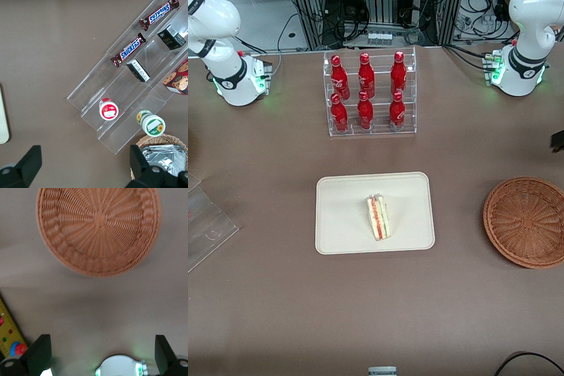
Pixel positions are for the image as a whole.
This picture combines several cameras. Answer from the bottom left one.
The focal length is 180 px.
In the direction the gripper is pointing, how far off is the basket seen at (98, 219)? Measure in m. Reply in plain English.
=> I'd say 0.327 m.
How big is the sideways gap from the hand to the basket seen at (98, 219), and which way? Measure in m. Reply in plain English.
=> From here, 0.036 m to the left.
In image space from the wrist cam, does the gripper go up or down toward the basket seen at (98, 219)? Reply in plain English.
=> It has to go up to point at the basket seen at (98, 219).
